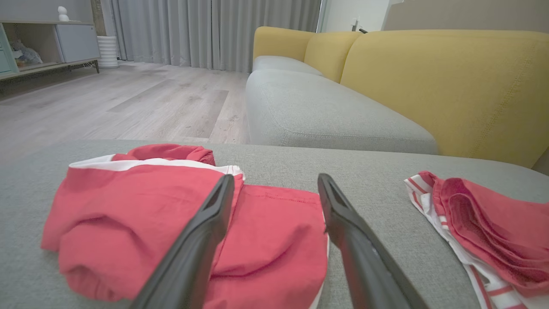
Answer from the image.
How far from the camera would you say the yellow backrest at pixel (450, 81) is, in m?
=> 0.672 m from the camera.
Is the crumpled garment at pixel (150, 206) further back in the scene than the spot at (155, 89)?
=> no
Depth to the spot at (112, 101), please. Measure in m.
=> It's roughly 1.481 m from the lens.
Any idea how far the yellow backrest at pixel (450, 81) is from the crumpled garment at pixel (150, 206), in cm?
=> It's about 90.5 cm.
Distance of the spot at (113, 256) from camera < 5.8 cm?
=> no
